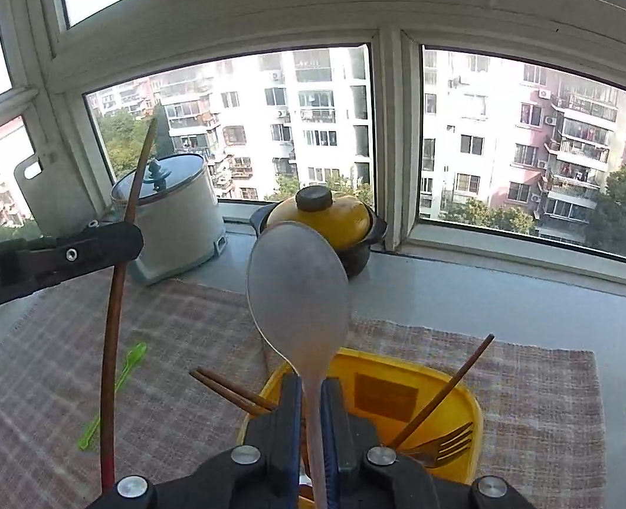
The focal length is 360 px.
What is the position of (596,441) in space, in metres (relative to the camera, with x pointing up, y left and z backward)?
(-0.190, -0.310, -0.261)

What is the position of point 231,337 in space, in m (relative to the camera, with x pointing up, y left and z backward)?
(-0.105, 0.104, -0.449)

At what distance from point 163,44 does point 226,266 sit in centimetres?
38.1

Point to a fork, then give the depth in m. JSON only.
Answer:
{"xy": [443, 446], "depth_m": 0.214}

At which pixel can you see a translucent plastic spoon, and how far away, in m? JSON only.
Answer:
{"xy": [299, 286], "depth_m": 0.122}

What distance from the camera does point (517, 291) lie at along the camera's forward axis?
0.470 meters

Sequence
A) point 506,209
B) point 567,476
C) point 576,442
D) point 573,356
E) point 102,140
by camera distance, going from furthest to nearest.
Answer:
point 102,140 > point 506,209 > point 573,356 > point 576,442 > point 567,476

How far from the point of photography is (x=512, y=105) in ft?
1.369

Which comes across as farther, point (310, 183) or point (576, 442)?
point (310, 183)

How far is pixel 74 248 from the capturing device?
12.1 cm

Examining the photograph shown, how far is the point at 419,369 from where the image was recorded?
0.755ft

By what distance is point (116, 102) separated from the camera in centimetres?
64.1

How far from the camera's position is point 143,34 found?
46.3 centimetres

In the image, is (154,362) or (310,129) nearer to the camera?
(154,362)

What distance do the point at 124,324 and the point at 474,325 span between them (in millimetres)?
495

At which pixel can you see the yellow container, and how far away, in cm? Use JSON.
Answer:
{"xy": [464, 410], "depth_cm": 20.8}

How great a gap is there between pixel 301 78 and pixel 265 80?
0.061 m

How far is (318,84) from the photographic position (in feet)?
1.652

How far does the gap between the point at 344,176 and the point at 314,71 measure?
7.13 inches

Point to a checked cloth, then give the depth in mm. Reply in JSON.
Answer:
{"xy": [538, 398], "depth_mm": 325}

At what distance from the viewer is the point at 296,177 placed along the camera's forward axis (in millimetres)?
624
